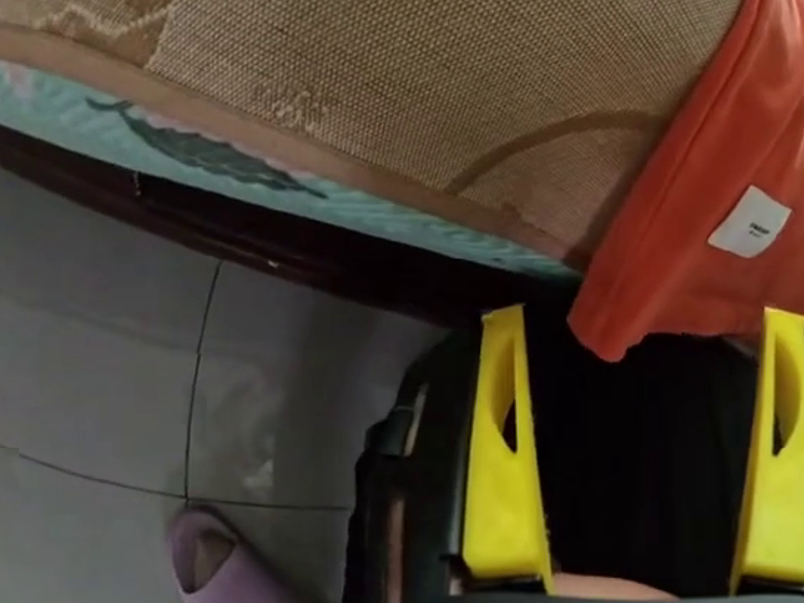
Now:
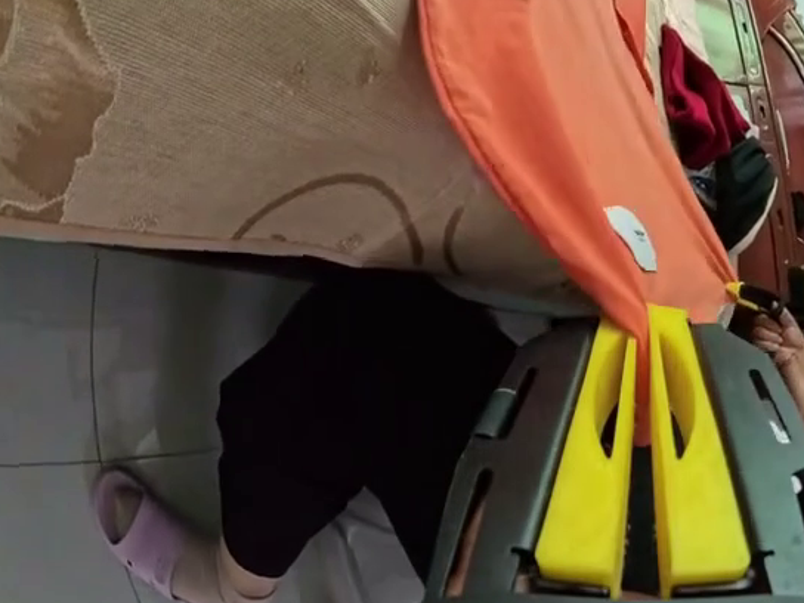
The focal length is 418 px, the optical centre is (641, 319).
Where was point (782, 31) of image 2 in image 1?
out of view
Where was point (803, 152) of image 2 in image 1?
out of view
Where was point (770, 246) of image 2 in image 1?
out of view
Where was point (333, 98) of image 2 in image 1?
out of view
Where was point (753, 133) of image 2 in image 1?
out of view
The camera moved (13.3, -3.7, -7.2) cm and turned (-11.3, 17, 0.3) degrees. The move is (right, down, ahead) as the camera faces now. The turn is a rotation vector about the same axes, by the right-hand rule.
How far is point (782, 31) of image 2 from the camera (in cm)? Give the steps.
In image 1: out of view, so can't triangulate
Depth: about 191.9 cm
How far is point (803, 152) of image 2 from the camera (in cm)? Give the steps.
In image 1: out of view, so can't triangulate
Depth: about 185.2 cm
